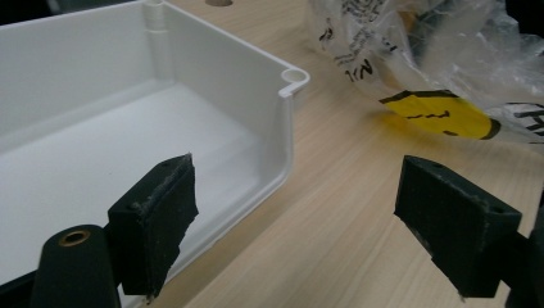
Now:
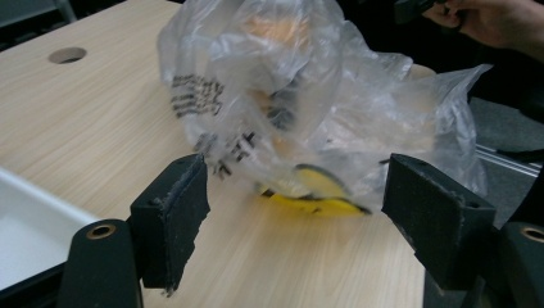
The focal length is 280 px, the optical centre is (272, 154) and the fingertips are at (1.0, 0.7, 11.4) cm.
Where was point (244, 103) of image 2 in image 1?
[395, 19]
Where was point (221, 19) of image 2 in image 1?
out of view
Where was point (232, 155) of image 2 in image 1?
[379, 56]
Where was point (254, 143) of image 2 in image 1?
[400, 50]
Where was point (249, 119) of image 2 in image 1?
[395, 35]
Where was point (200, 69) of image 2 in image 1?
out of view
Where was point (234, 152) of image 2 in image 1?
[381, 54]
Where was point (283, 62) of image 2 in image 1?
out of view
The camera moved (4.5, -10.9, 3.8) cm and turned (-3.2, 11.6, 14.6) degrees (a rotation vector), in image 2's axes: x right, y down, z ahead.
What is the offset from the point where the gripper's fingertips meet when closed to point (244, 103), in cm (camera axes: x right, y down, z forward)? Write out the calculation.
Same point in image 1: (395, 19)
Lens distortion: small
With the camera's turn undone = (395, 19) rotated by (3.2, -11.6, -14.6) degrees = (297, -12)
Parallax in y = -12 - 103 = -115 px
Pixels from centre = -12 - 154 = -166 px
Depth = (focal length × move down - pixels from centre × move ahead) / parallax = (280 × (-10.9) - (-166) × 3.8) / (-115) = (-3052 - (-630.8)) / (-115) = -2421.2 / (-115) = 21.1 cm
Right of the camera = (x - centre x) × depth / focal length = (244 - 272) × 21.1 / 280 = -2.1 cm
Down from the camera = (y - centre y) × depth / focal length = (103 - 154) × 21.1 / 280 = -3.8 cm
Offset = (right, down, depth) - fingertips = (-2.1, -3.8, 21.1) - (1.0, 0.7, 11.4) = (-3.1, -4.5, 9.7) cm
Would the fingertips close on that exact spot? no
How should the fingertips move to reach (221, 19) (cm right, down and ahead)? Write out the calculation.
Same point in image 1: out of view, so can't triangulate
Depth ≈ 21.2 cm
Right of the camera = (x - centre x) × depth / focal length = (221 - 272) × 21.2 / 280 = -3.9 cm
Down from the camera = (y - centre y) × depth / focal length = (19 - 154) × 21.2 / 280 = -10.2 cm
Offset = (right, down, depth) - fingertips = (-3.9, -10.2, 21.2) - (1.0, 0.7, 11.4) = (-4.9, -10.9, 9.8) cm
Would the fingertips close on that exact spot? no
